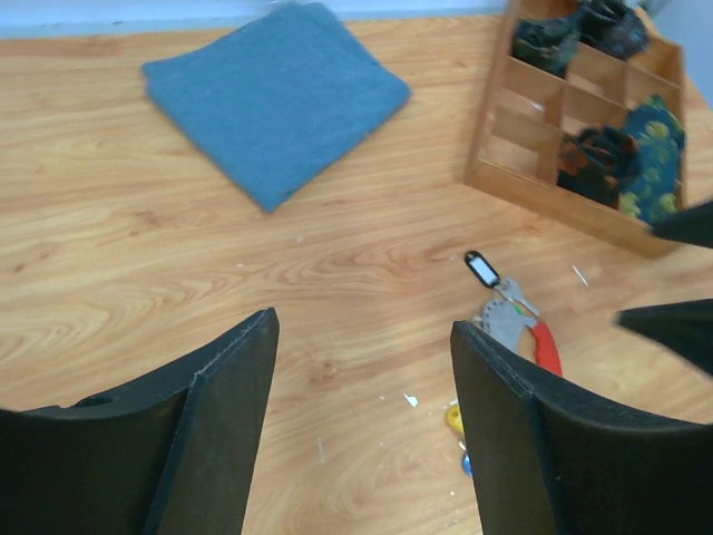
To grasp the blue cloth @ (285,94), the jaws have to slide left.
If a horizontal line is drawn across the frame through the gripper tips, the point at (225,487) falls below it.
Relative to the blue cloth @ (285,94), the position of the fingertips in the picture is lower.
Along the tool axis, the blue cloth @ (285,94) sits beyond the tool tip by 14.9 inches.
